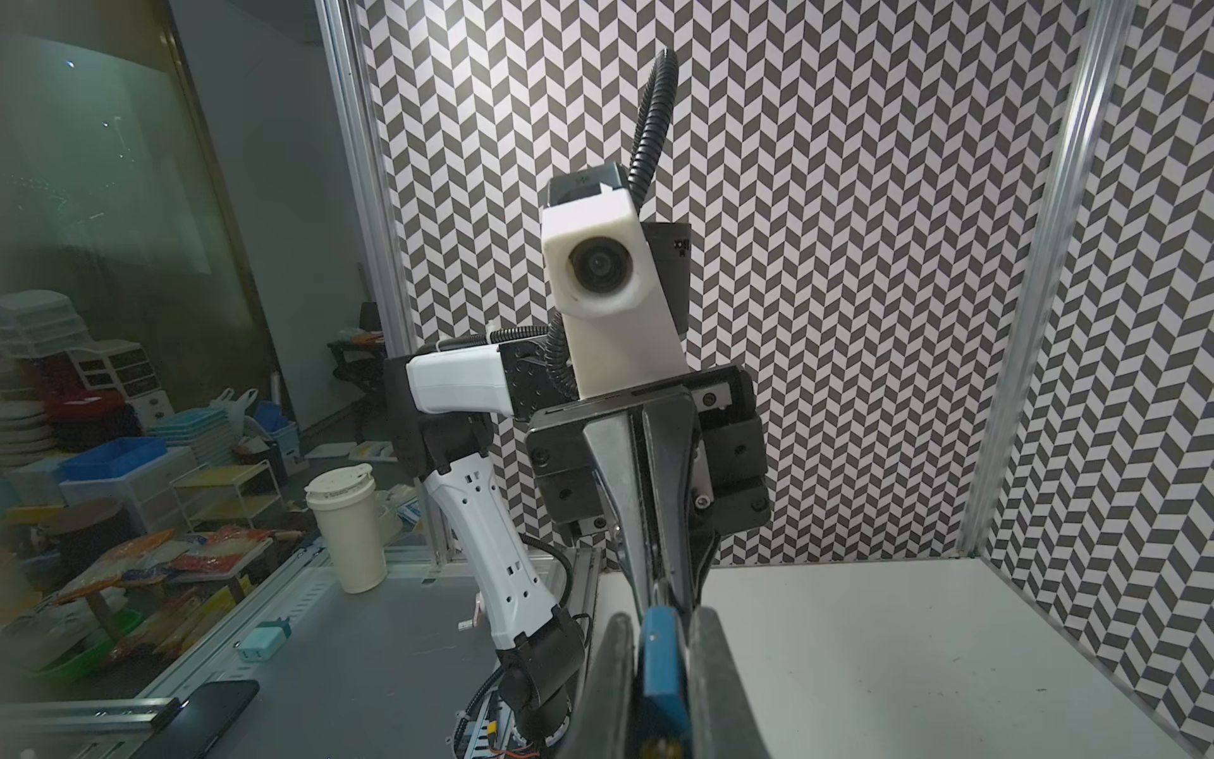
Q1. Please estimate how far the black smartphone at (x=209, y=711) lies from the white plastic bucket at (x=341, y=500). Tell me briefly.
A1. I get 25.9 cm.

